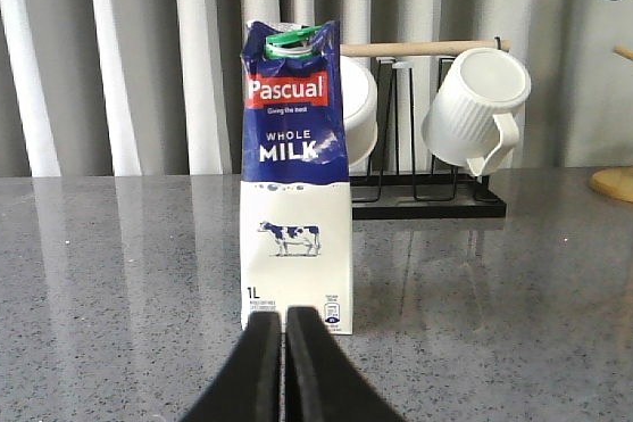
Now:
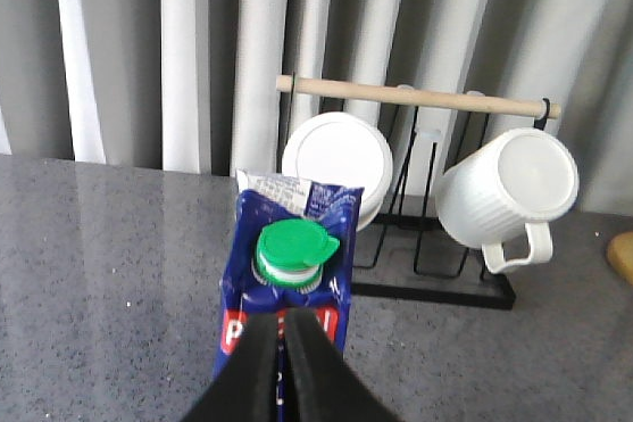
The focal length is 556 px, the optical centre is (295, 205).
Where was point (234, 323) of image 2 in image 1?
[254, 82]
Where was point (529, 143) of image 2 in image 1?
[484, 57]
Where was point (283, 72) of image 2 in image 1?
hidden
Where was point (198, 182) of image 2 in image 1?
[221, 177]
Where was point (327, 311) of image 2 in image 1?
[321, 73]
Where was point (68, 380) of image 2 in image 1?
[126, 274]
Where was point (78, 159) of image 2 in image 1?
[118, 174]
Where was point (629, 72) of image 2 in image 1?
[573, 37]
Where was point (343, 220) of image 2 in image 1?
[327, 30]
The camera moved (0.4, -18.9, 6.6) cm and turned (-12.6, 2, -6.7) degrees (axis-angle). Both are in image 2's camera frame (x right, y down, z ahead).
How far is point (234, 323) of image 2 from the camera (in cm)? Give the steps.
In image 1: (254, 82)
Lens distortion: small
With the camera's turn undone = (254, 82) rotated by (12.6, -2, 6.7) degrees = (254, -61)
Shift in y = -61 - 323 = -384 px
Pixels from centre = -61 - 205 = -266 px
Depth = (focal length * move down - pixels from centre * move ahead) / shift = (556 * (-18.9) - (-266) * 6.6) / (-384) = (-10508.4 - (-1755.6)) / (-384) = -8752.8 / (-384) = 22.8 cm
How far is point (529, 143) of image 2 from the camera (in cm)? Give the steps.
In image 1: (484, 57)
Lens distortion: small
With the camera's turn undone = (484, 57) rotated by (12.6, -2, 6.7) degrees = (502, -57)
Shift in y = -57 - 143 = -200 px
Pixels from centre = -57 - 205 = -262 px
Depth = (focal length * move down - pixels from centre * move ahead) / shift = (556 * (-18.9) - (-262) * 6.6) / (-200) = (-10508.4 - (-1729.2)) / (-200) = -8779.2 / (-200) = 43.9 cm
